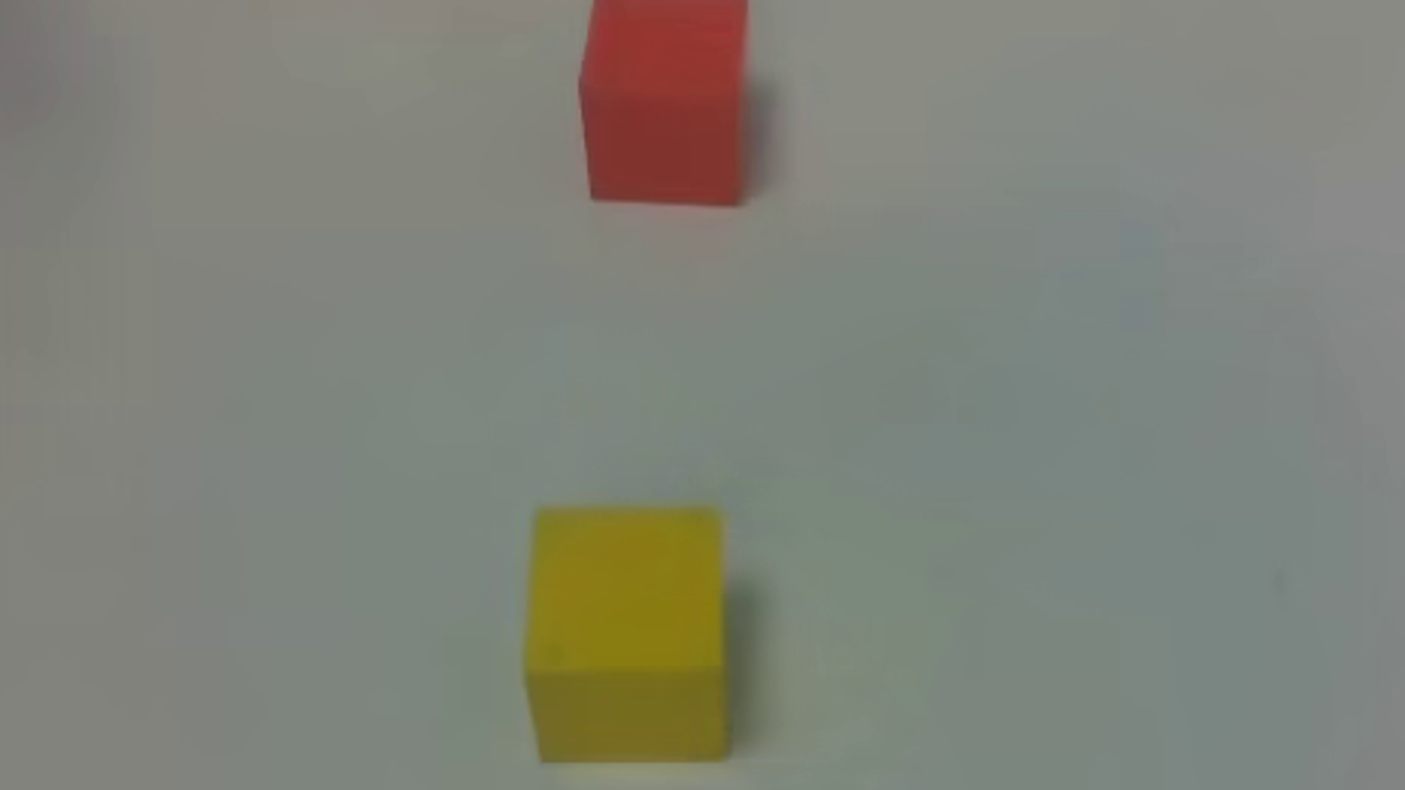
how far apart the loose yellow cube at pixel (625, 628) and the loose red cube at pixel (670, 89)
(a) 264 mm (b) 161 mm
-> b
Determine the physical width of the loose yellow cube at pixel (625, 628).
(a) 150 mm (b) 300 mm (c) 38 mm (d) 75 mm
-> c
Which is further off, the loose yellow cube at pixel (625, 628) or the loose red cube at pixel (670, 89)?
(a) the loose yellow cube (b) the loose red cube
-> b
